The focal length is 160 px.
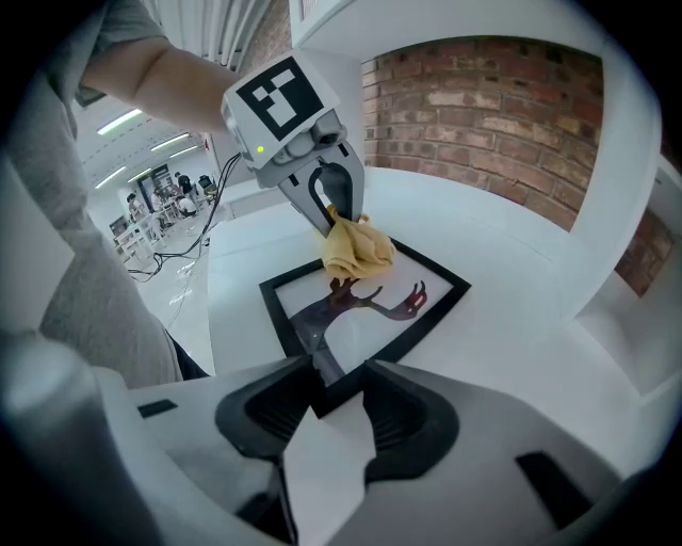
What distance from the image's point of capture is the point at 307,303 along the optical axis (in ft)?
0.544

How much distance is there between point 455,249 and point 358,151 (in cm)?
53.0

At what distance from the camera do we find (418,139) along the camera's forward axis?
0.410 m

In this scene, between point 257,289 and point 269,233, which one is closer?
point 257,289

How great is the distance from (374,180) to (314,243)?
45.6cm

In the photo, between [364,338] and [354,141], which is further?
[354,141]

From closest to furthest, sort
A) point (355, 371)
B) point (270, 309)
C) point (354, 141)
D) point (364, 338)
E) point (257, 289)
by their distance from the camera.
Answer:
point (355, 371) < point (364, 338) < point (270, 309) < point (257, 289) < point (354, 141)

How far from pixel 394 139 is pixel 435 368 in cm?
69.8

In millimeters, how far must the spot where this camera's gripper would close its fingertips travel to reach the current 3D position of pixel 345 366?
20

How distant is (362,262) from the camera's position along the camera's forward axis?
0.570 feet

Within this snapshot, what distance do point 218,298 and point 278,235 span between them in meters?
0.166

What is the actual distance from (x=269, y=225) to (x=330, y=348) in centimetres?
32.0

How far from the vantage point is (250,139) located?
0.085 m

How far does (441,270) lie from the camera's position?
18.8cm

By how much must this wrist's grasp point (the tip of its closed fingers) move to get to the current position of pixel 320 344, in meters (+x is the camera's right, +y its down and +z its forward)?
(-0.012, 0.003, 0.025)

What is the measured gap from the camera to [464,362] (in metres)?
0.110

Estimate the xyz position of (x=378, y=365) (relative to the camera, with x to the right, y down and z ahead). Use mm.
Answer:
(23, 55, 94)

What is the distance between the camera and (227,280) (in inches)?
8.16

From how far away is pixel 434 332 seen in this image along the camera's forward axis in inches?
5.31

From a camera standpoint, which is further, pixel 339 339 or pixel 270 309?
pixel 270 309

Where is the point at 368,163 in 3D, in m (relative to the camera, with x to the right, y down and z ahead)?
(0.112, -0.507, 0.619)

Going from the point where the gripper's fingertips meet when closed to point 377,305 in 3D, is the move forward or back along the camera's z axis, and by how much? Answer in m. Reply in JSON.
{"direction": "forward", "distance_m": 0.052}

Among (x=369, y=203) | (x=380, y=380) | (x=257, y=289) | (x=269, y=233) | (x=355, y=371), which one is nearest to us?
(x=380, y=380)

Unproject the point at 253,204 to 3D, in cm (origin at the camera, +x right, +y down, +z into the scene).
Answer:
(-54.6, -45.5, 86.1)

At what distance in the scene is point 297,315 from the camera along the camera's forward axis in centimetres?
15.5

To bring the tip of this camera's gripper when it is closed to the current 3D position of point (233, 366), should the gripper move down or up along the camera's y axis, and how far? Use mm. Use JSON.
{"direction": "down", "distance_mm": 25}

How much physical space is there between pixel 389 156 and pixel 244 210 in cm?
84.2
